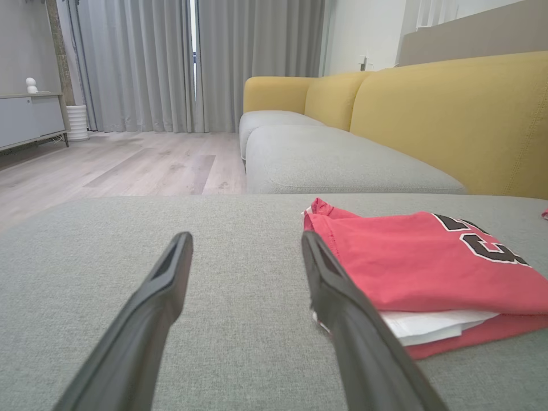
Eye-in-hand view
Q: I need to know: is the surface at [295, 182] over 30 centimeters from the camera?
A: Yes.
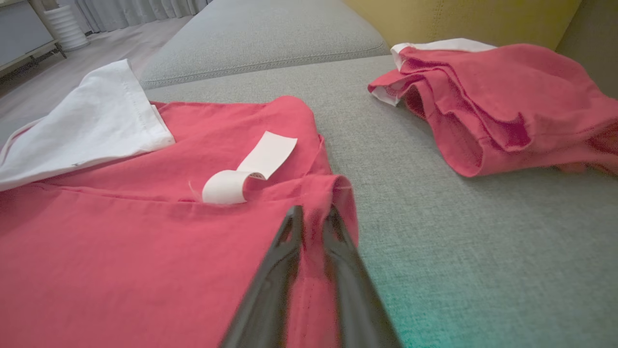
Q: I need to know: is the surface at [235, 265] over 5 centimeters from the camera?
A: Yes.
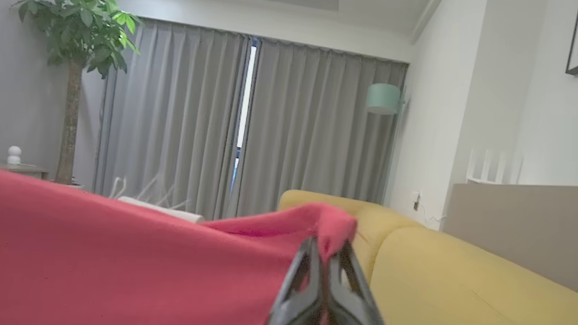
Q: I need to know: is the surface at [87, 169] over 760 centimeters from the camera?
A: No.
